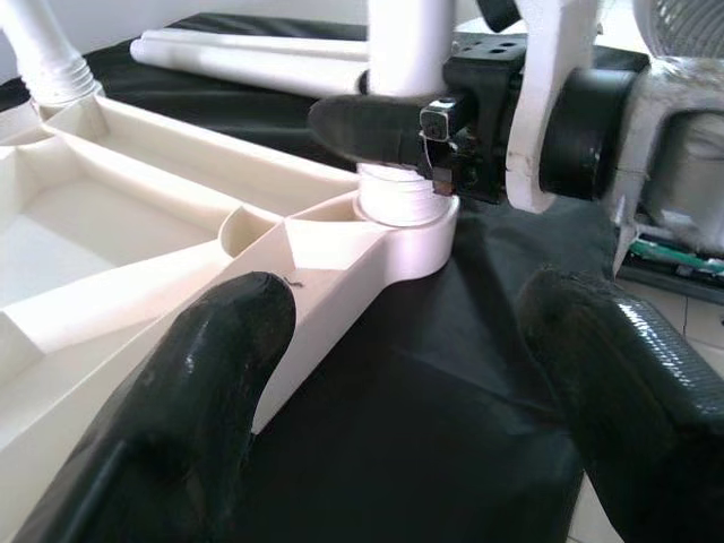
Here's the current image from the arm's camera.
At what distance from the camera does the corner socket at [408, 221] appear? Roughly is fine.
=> 22 cm
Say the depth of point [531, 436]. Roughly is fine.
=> 18 cm
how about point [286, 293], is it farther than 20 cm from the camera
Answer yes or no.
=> no
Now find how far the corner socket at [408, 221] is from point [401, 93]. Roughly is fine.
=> 6 cm
